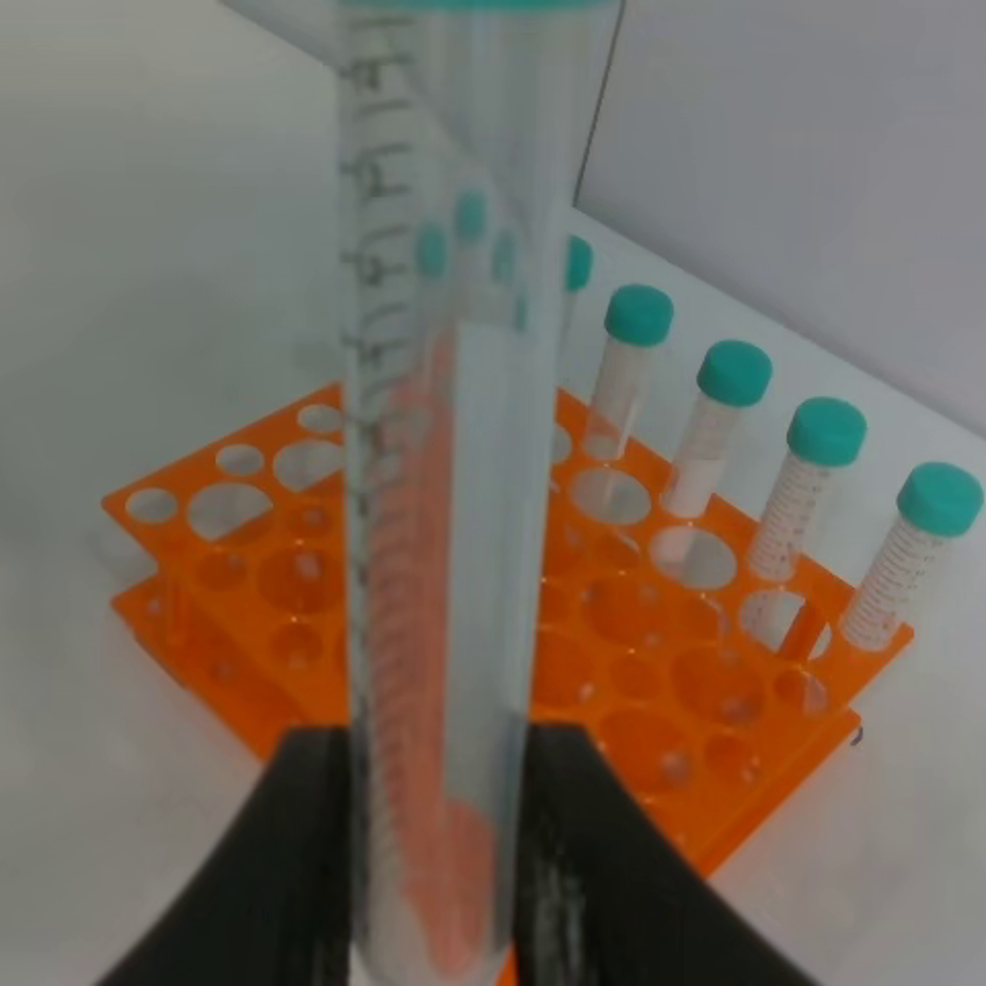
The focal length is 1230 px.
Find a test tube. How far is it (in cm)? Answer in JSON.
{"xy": [937, 502], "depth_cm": 34.7}
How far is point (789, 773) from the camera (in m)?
0.364
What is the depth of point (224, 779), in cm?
39.1
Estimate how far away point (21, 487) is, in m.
0.471
